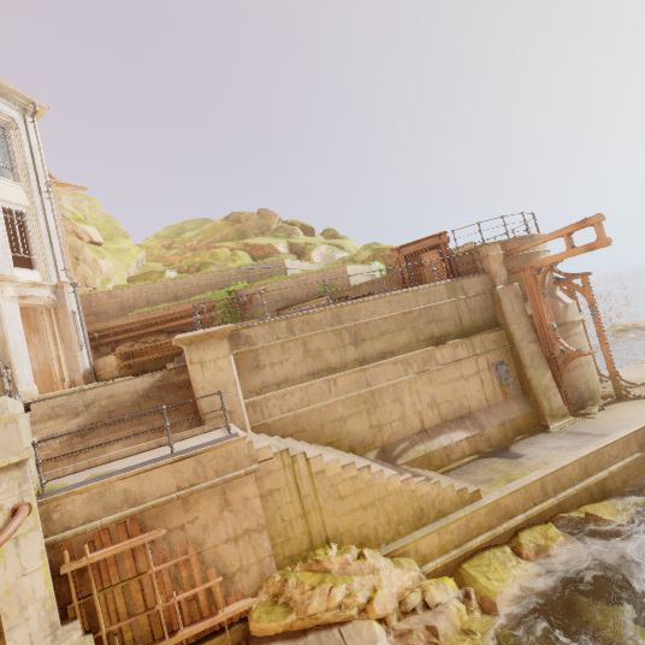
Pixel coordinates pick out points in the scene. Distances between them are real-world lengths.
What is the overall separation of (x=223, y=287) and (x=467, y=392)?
13.2 metres

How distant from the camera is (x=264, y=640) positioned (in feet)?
23.8

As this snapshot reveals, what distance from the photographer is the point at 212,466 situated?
25.2 feet

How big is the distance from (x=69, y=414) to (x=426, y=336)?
36.9 feet

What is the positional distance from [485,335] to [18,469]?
44.7 ft

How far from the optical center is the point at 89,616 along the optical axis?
6.61 metres

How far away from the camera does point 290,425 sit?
11.1 meters

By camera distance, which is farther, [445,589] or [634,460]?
[634,460]

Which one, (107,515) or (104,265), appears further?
(104,265)

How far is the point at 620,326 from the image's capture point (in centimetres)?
4015

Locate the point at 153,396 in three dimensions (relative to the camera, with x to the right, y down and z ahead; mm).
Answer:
(-4908, 2152, 10983)

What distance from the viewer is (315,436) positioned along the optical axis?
37.2ft

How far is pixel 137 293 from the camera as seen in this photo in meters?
19.2

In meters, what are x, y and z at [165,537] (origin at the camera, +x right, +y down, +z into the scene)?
(-2.99, 4.09, 7.21)

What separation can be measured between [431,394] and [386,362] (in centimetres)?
195

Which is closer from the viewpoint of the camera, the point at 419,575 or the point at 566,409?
the point at 419,575

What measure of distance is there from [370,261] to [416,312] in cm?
1056

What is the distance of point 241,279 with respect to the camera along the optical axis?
20.8m

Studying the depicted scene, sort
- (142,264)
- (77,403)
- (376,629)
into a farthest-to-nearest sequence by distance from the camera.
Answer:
(142,264), (77,403), (376,629)

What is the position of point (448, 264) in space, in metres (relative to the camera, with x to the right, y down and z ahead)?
(5.01, -2.33, 15.61)

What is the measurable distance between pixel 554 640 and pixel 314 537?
205 inches

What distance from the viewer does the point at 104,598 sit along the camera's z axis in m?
6.71

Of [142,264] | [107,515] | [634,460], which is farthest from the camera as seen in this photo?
[142,264]
